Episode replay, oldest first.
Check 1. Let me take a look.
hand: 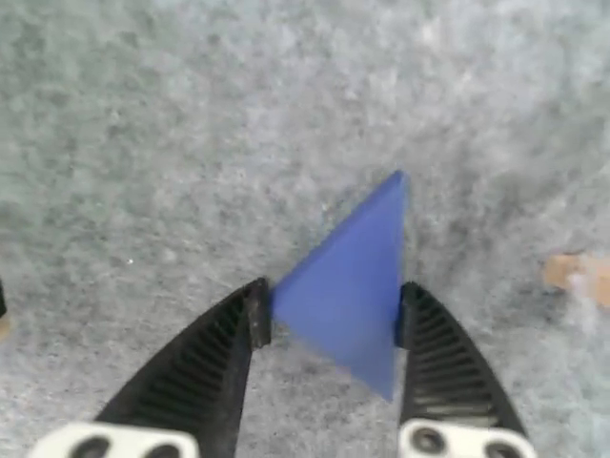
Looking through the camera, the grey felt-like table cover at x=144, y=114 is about 0.097 m away.
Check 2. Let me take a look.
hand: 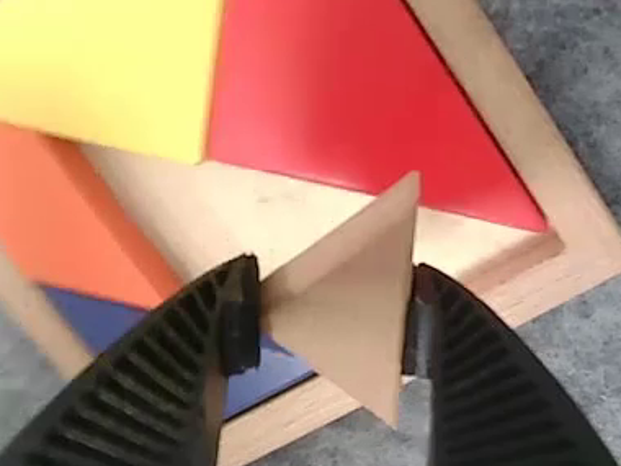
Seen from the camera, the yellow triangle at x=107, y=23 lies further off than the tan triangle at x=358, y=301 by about 0.034 m.
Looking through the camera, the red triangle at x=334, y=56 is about 0.135 m away.
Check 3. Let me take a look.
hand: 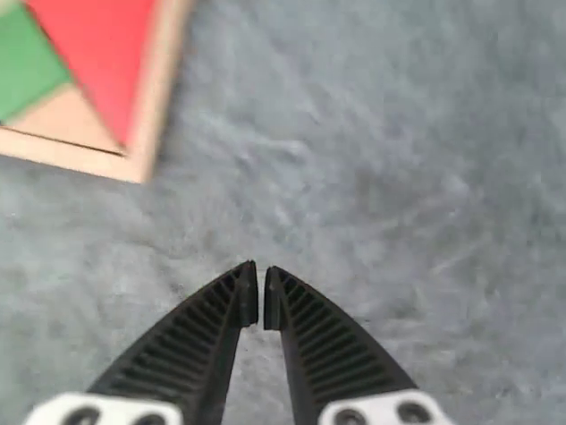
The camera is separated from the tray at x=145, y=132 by 0.169 m.
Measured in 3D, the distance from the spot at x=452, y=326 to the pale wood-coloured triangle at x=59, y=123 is 0.208 m.
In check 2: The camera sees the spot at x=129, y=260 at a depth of 0.161 m.
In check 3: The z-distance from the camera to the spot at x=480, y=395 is 0.219 m.
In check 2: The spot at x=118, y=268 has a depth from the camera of 0.163 m.
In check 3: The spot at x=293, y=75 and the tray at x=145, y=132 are 0.068 m apart.
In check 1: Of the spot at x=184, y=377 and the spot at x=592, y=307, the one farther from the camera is the spot at x=592, y=307.
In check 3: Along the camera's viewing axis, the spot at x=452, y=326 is 0.209 m out.
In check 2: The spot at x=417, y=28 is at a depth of 0.130 m.
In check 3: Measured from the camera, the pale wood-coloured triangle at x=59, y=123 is 0.167 m away.
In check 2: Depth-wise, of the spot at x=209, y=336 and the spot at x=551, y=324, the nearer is the spot at x=209, y=336.
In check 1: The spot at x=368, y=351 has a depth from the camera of 0.122 m.
